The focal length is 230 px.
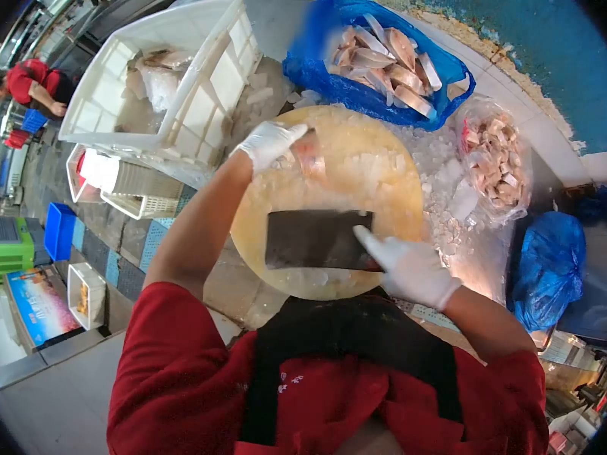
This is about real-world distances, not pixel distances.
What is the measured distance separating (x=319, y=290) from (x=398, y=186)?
0.259 m

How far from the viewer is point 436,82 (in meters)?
0.372

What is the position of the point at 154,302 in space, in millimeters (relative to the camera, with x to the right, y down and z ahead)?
(-152, 76, 193)

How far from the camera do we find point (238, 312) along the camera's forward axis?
4.237 ft

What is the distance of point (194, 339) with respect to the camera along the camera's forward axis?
18.3 centimetres

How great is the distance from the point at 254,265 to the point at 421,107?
1.653ft

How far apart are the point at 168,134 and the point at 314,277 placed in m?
0.368

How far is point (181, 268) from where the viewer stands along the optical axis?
0.823 ft

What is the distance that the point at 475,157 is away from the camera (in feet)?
1.394

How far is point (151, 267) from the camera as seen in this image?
9.22 inches

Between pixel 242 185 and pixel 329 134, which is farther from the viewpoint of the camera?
pixel 329 134

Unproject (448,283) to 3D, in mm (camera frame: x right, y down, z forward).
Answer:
(205, 78, 278)

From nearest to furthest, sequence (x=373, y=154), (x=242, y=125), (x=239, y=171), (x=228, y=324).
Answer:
(x=239, y=171) → (x=373, y=154) → (x=242, y=125) → (x=228, y=324)

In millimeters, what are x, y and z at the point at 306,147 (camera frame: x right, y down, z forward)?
(5, -140, 394)

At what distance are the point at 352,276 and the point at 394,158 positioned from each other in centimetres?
25.0

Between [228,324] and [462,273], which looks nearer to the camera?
[462,273]

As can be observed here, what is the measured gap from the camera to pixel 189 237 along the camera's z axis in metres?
0.254

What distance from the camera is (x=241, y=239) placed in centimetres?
45.9

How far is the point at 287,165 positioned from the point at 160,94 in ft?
1.424

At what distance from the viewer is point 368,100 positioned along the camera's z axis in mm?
428

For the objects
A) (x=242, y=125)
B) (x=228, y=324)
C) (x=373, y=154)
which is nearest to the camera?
(x=373, y=154)

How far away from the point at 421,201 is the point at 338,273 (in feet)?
0.750
